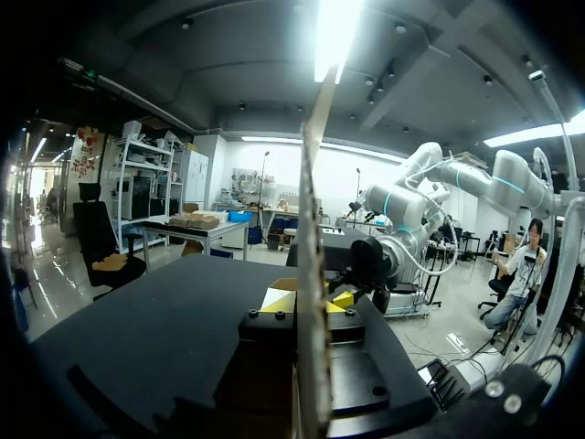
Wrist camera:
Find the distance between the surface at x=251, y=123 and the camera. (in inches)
I'd say 162.3 in.
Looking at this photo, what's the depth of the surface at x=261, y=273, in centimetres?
I'd estimate 65.6 cm.
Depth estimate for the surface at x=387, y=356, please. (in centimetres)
It's roughly 27.5 cm from the lens.
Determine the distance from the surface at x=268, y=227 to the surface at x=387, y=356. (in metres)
Around 4.199 m.
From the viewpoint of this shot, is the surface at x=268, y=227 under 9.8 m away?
yes
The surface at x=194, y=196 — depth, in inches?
Its depth is about 142.8 in.
